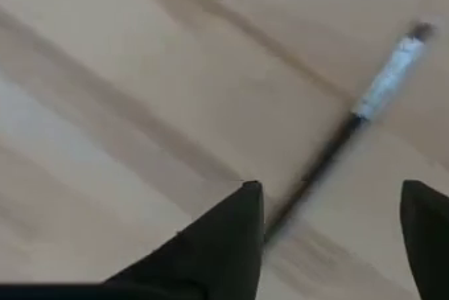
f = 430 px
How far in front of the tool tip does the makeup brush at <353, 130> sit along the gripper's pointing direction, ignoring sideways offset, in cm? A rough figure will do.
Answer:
5 centimetres
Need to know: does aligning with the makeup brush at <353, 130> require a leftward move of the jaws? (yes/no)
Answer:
no
